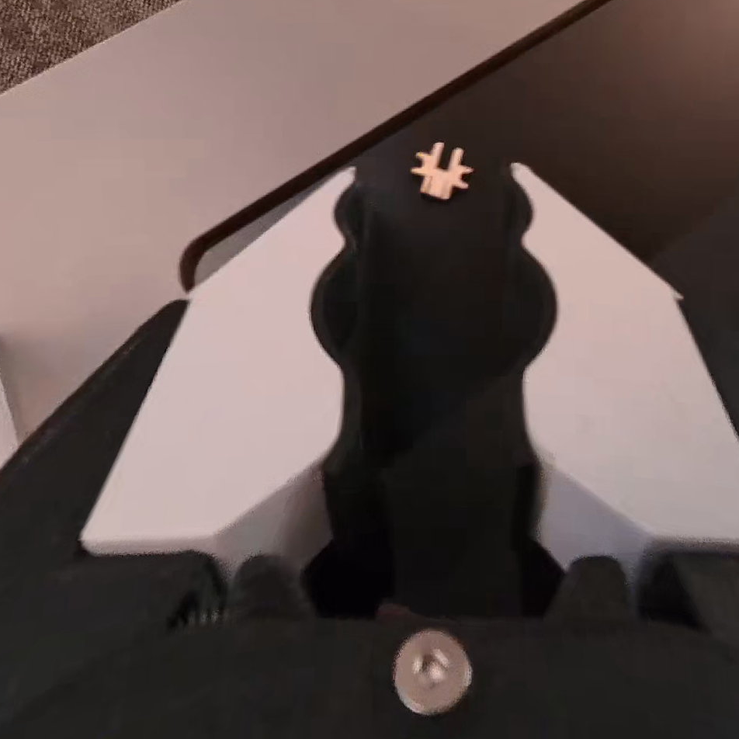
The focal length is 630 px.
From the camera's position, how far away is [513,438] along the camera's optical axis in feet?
0.533

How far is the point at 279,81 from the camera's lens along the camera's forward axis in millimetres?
166

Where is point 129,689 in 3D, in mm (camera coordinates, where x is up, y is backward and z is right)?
(-23, -57, -18)

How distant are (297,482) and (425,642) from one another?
0.022m

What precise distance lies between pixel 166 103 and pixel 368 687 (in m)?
0.157

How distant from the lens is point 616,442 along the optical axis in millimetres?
73

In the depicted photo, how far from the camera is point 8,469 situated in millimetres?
78

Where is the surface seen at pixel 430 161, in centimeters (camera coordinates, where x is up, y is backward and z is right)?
(5.8, -16.3, 1.7)

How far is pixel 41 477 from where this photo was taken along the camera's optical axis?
0.076 meters

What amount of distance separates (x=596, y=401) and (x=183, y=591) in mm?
49

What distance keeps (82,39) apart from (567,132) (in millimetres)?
907

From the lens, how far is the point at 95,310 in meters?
0.164

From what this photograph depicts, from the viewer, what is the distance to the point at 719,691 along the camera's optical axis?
5.2cm

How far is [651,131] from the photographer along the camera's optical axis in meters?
0.165

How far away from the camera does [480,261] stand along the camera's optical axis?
0.165m

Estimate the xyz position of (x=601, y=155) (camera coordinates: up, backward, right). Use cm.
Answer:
(6.2, -16.5, 6.7)
